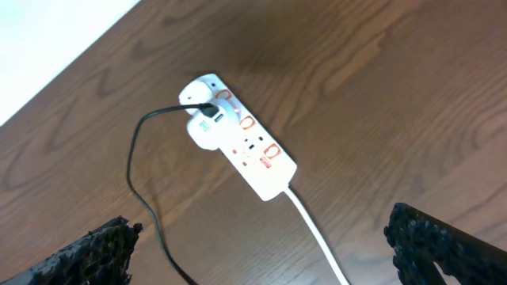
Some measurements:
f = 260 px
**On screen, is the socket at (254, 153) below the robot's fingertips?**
no

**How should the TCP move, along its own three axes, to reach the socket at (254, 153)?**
right 0.1 inches, down 3.6 inches, forward 9.6 inches

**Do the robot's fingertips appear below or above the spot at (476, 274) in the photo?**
above

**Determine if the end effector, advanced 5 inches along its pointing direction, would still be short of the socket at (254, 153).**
yes

